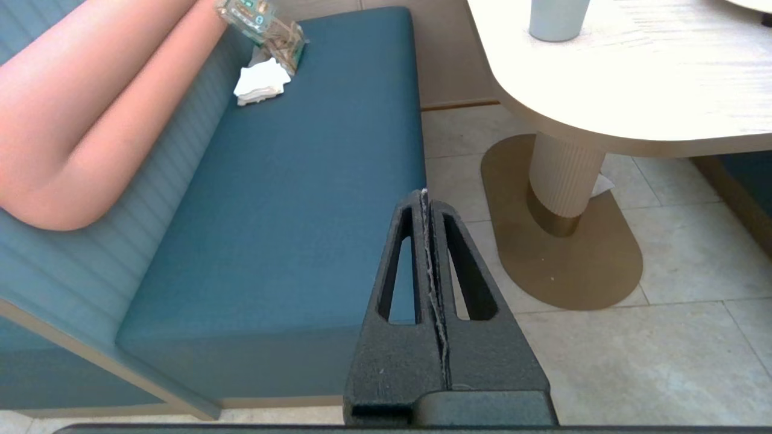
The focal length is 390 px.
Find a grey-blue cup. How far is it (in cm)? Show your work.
Location: (558, 29)
Edge pixels: (530, 21), (583, 21)
Size in the image = 583 - 530 = 53 px
Actual size ~ 6.0 cm
Depth = focal length * actual size / size in the image = 390 * 6.0 / 53 = 44.2 cm
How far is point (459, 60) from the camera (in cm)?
151.5
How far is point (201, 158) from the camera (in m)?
0.91
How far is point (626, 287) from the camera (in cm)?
104.4
